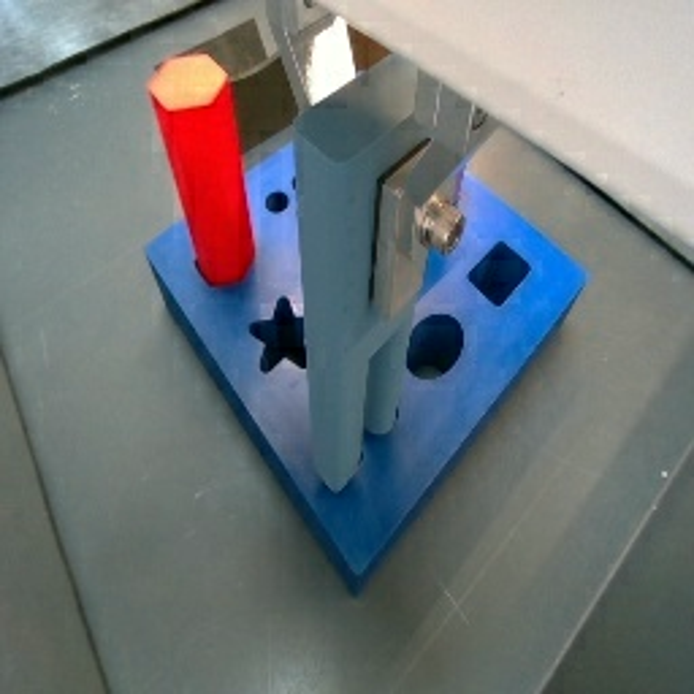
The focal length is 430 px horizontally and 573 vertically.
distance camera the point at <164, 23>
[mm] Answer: Approx. 533 mm
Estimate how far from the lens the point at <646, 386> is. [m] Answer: Approx. 0.319 m
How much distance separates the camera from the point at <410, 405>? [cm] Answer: Approx. 25.6 cm
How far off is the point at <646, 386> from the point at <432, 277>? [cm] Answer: Approx. 17.9 cm
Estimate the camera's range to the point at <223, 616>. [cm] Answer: Approx. 25.1 cm
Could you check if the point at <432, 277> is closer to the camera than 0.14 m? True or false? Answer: False
